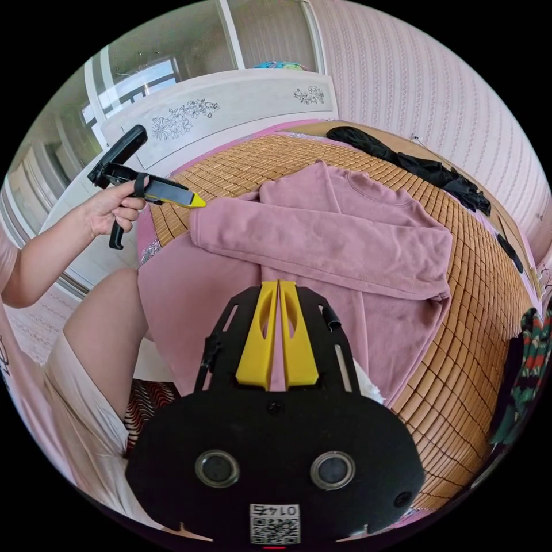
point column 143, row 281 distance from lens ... 11 inches
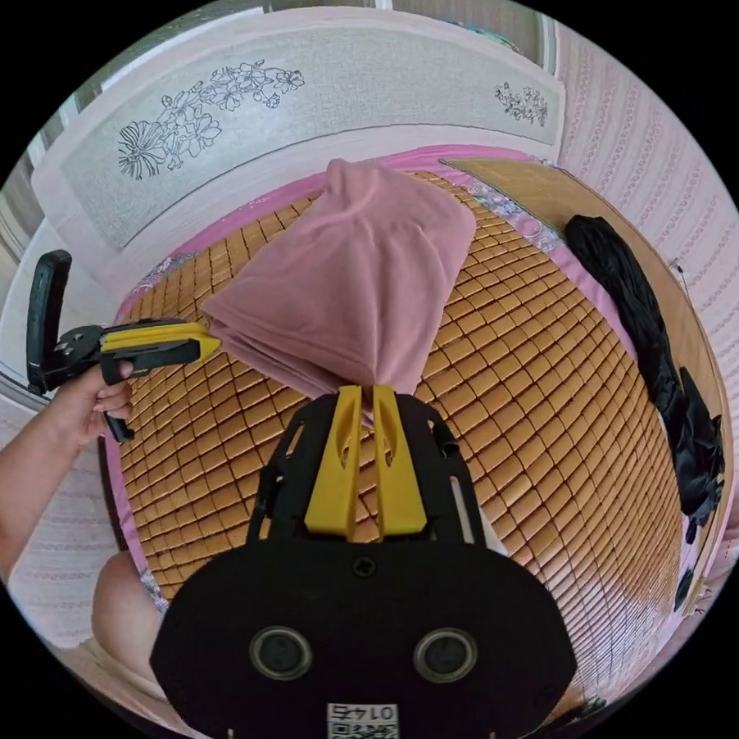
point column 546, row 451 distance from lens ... 8 inches
